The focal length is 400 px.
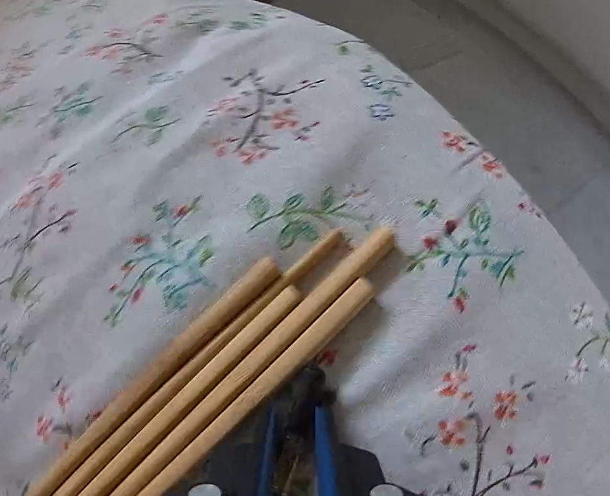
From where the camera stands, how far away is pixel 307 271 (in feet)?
0.448

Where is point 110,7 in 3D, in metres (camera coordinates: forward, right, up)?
(0.220, -0.132, 0.178)

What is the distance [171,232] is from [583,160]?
1.990ft

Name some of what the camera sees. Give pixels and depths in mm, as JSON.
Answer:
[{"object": "dark chopstick", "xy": [307, 383], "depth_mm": 118}]

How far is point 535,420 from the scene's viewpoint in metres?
0.109

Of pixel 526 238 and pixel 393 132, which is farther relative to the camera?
pixel 393 132

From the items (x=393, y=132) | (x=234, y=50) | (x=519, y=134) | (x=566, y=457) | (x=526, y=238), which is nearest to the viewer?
(x=566, y=457)

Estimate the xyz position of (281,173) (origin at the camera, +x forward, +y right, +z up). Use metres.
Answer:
(0.151, -0.009, 0.028)

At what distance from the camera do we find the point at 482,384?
0.116 m

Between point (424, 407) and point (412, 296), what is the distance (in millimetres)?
37

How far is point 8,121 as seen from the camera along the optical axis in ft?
0.636

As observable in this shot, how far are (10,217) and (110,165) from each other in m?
0.065

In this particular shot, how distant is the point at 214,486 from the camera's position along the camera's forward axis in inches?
2.67

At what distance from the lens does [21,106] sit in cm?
19.6

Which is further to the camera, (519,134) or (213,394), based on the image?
(519,134)

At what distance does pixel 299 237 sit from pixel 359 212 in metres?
0.023

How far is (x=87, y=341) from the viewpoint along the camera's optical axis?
135 millimetres

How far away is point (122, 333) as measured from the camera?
0.442 feet
